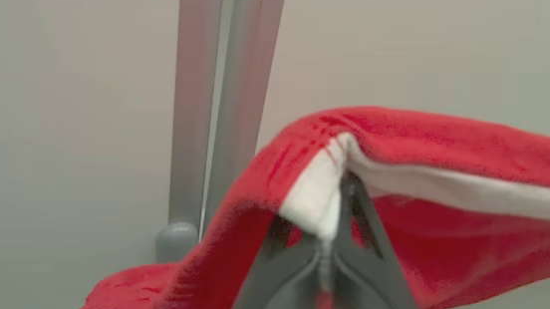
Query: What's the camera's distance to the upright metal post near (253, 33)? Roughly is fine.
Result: ~38 centimetres.
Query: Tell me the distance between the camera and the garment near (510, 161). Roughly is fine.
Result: ~10 centimetres.
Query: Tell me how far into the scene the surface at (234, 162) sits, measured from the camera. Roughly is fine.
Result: ~46 centimetres.
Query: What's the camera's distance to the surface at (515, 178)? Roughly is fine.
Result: ~10 centimetres.
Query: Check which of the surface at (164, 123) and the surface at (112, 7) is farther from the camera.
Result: The surface at (164, 123).
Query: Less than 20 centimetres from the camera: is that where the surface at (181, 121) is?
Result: Nope.
